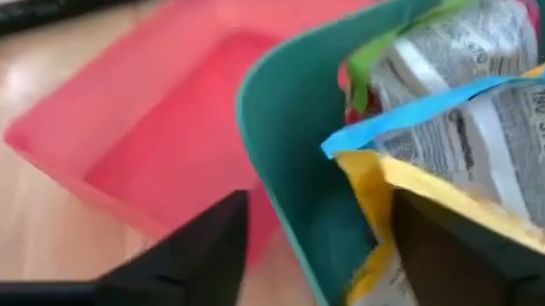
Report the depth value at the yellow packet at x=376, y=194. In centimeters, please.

10.7cm.

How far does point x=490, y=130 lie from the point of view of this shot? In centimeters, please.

13.9cm.

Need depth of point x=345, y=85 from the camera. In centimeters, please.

19.2cm.

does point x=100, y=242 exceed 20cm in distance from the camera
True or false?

True.

